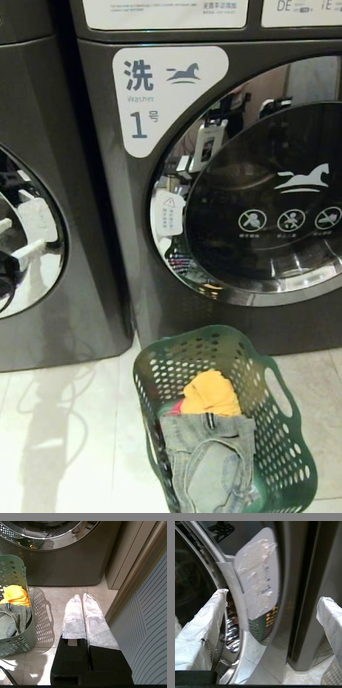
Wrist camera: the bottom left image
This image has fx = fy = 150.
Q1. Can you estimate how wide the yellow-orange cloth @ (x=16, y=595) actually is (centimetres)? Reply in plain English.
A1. The yellow-orange cloth @ (x=16, y=595) is approximately 12.9 cm in width.

